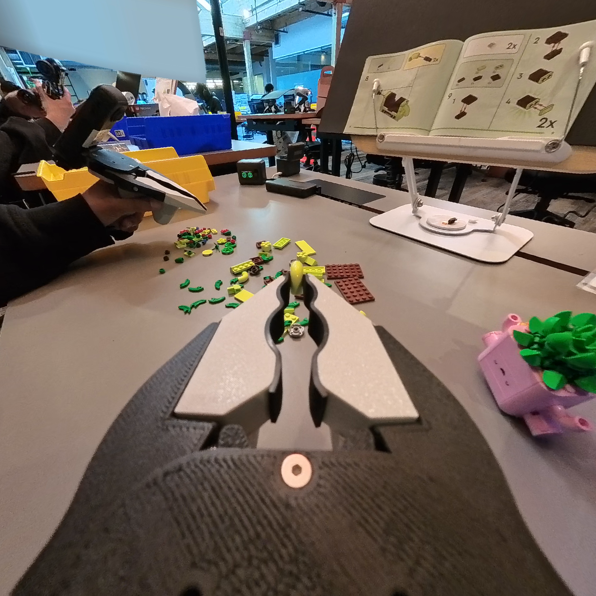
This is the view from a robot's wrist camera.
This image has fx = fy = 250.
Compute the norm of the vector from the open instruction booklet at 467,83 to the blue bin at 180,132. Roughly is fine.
Straight line: 79 cm.
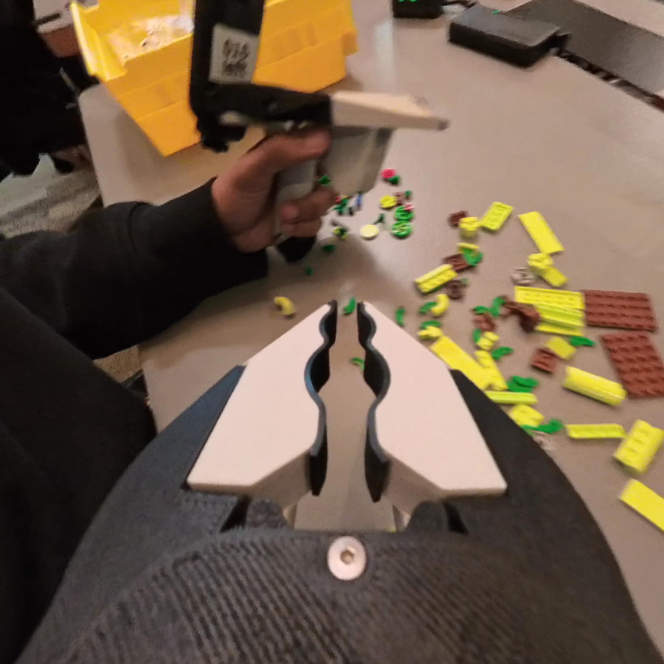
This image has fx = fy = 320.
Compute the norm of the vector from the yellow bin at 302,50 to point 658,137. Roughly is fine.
Straight line: 40 cm.
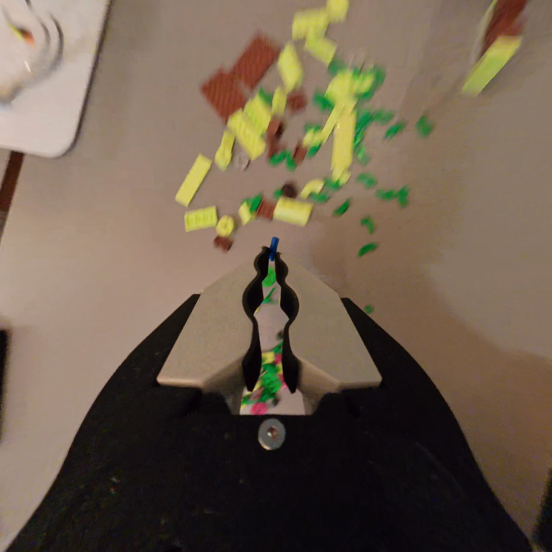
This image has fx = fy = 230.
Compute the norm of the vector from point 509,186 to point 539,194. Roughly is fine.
Straight line: 2 cm.
